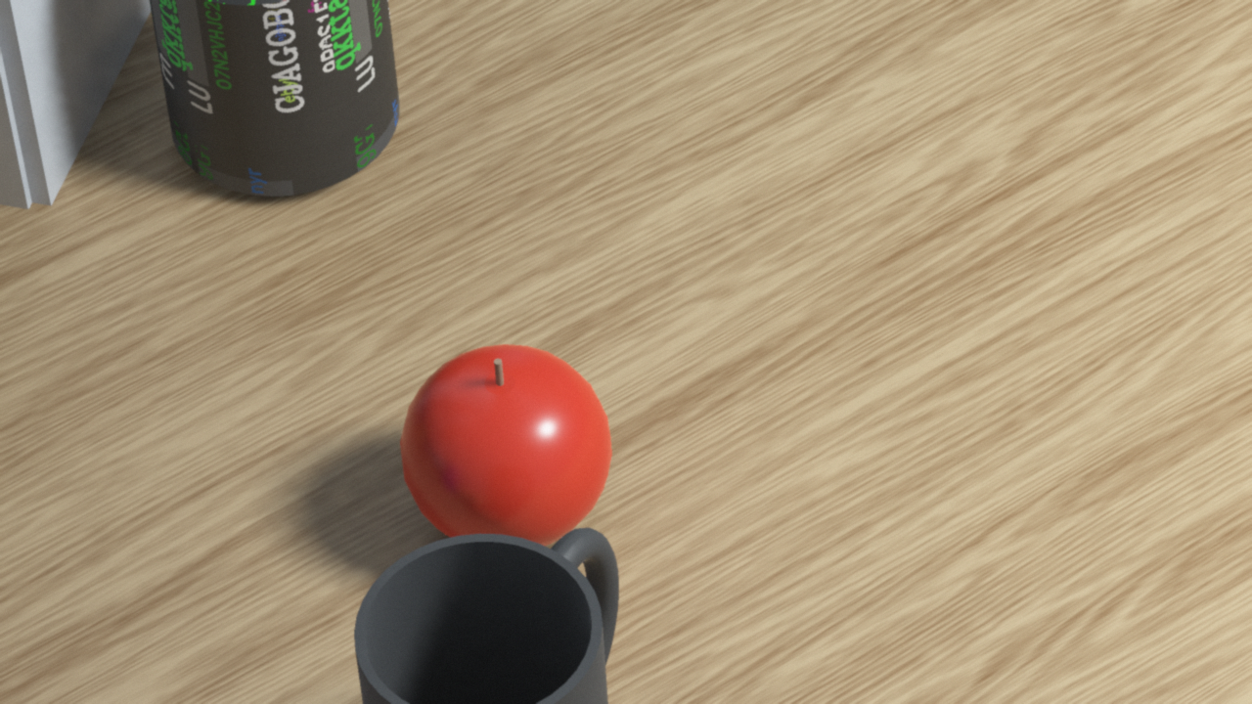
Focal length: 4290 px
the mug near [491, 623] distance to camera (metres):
1.27
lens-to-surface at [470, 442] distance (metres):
1.34
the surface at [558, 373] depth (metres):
1.36
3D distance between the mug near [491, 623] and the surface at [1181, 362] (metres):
0.28
